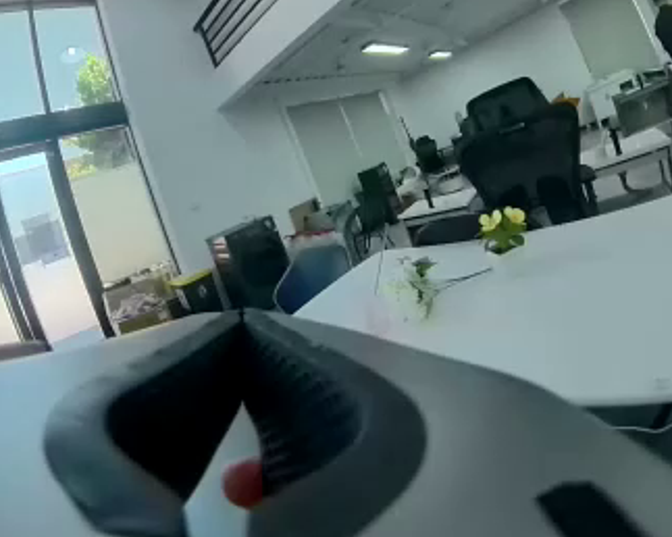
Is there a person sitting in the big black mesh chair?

No, it's empty.

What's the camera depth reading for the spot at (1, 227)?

1.92 m

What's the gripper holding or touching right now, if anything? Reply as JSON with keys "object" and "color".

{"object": "small round object", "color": "red"}

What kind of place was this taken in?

A bright office

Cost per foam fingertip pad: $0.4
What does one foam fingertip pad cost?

$0.4

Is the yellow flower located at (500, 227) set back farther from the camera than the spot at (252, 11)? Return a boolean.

false

